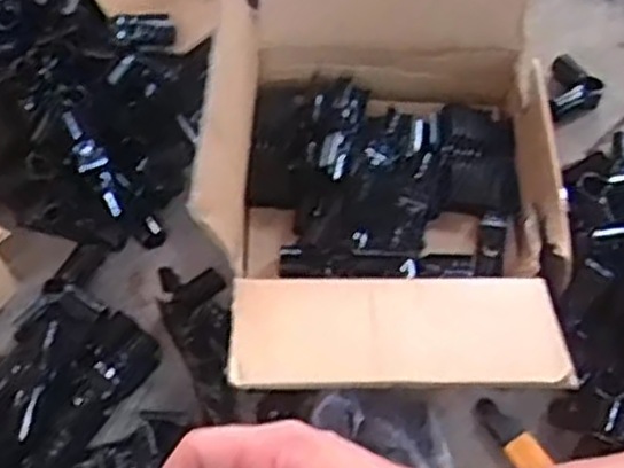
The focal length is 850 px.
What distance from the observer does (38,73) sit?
0.986m

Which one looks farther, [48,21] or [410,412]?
[48,21]

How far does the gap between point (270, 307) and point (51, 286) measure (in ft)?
0.970

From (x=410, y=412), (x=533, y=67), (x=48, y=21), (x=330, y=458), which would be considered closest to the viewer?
(x=330, y=458)

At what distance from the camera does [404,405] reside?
84.3 cm

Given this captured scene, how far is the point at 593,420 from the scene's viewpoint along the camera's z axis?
2.772ft

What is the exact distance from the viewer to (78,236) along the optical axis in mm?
966

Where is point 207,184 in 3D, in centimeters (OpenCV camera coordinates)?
(-9.1, -4.4, 74.0)

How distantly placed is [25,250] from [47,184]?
77mm

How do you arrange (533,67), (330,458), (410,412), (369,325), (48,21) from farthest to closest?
(48,21), (533,67), (410,412), (369,325), (330,458)

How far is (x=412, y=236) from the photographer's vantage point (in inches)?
36.47

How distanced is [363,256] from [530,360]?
0.239 meters

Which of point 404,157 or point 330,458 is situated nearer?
point 330,458

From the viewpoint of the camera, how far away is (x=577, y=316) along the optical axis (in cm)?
87.7

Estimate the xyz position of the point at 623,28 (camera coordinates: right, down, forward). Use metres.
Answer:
(0.451, -0.298, 1.217)

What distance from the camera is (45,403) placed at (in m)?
0.826

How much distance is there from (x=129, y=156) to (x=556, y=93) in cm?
56.7

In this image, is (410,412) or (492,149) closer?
(410,412)

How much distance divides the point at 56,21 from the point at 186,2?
16.2cm

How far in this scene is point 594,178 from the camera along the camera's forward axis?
96.2 centimetres

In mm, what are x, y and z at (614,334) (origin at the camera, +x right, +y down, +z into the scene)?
(307, 101, 854)

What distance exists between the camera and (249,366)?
2.374 feet

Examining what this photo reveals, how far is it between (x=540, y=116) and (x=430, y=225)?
0.590 feet
